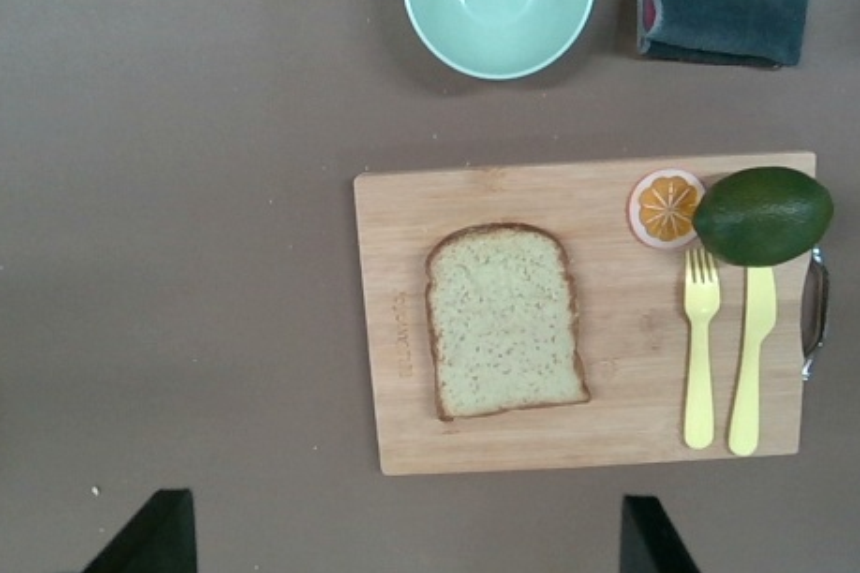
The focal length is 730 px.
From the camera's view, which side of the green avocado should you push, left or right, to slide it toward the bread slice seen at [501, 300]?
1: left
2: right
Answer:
2
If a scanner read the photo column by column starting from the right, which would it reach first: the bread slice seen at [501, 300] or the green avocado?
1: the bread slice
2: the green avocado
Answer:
2
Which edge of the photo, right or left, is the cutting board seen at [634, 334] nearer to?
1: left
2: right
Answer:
2
